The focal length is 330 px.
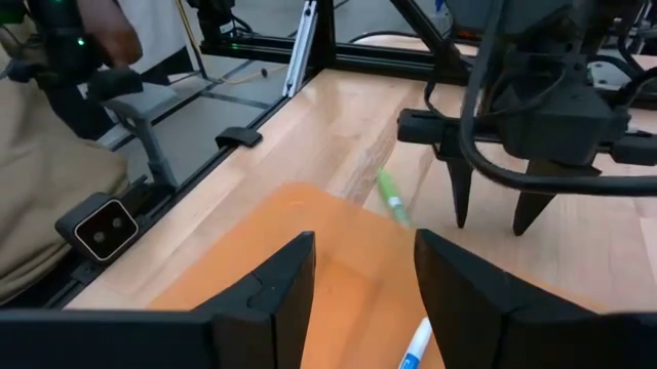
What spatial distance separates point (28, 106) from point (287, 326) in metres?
0.62

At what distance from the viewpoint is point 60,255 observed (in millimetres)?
483

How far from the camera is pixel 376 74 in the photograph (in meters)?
0.54

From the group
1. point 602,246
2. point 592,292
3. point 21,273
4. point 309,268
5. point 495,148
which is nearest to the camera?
point 309,268

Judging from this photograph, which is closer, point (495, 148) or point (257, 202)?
point (257, 202)

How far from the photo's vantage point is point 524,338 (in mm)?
54

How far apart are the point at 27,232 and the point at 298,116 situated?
16.26 inches

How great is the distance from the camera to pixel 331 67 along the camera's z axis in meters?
0.57

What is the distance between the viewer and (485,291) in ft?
0.21

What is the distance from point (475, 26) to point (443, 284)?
15.9cm

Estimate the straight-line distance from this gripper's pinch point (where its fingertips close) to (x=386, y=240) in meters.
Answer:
0.19

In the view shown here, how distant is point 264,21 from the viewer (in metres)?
3.34

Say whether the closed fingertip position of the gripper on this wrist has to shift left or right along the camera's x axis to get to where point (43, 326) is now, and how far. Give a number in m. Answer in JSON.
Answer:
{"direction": "left", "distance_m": 0.041}

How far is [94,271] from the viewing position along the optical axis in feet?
0.96

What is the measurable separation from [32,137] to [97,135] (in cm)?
195.4

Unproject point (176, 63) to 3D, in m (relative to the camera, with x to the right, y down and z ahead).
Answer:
(-1.139, -0.912, 2.439)

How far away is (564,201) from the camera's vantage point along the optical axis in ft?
1.02

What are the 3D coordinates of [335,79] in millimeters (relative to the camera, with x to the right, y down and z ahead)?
(9, -175, 542)

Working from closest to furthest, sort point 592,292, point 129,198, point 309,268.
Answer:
1. point 309,268
2. point 592,292
3. point 129,198

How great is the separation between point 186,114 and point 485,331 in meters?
2.43

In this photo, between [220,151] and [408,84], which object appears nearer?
[220,151]

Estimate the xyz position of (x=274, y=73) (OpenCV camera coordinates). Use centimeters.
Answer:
(-43.1, -88.0, 257.9)

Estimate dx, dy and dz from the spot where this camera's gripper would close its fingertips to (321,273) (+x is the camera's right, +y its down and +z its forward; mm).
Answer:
(-17, 54, 166)

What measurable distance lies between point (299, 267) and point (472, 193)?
0.29 m

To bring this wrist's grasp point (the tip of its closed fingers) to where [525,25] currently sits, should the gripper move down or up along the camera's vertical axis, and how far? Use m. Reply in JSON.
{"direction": "up", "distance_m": 0.102}

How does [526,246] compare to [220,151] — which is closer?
[526,246]

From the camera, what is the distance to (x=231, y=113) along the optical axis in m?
2.17
